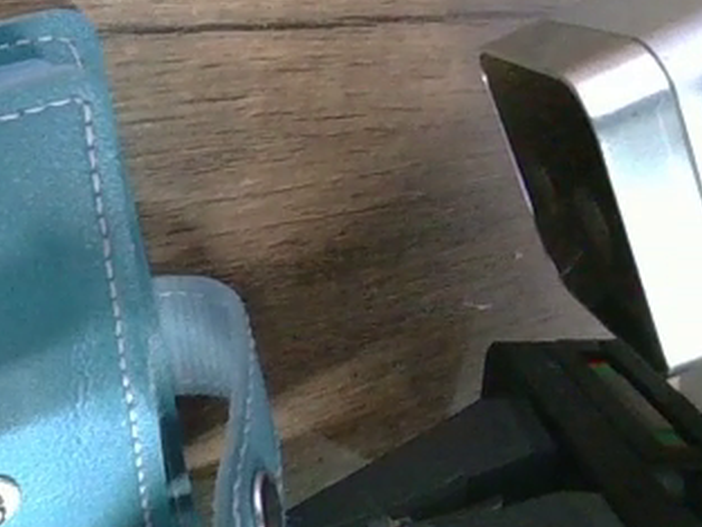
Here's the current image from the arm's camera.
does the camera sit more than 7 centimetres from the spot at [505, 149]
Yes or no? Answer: Yes.
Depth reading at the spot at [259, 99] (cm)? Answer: 13.2 centimetres.
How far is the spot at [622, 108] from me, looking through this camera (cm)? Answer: 10.0 centimetres.
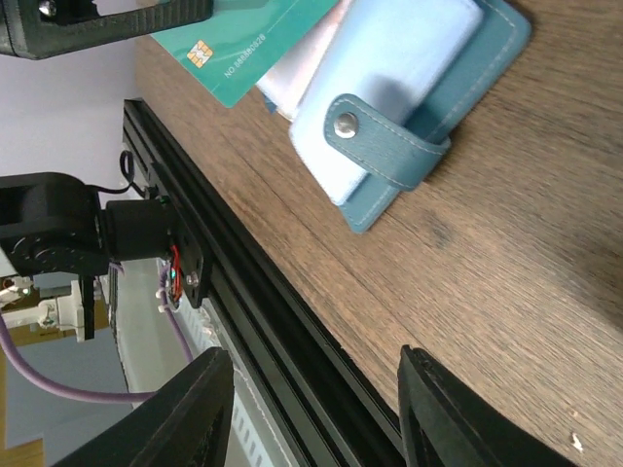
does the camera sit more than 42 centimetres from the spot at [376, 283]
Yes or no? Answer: No.
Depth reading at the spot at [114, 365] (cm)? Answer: 328.4 centimetres.
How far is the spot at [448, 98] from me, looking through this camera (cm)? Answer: 13.4 centimetres.
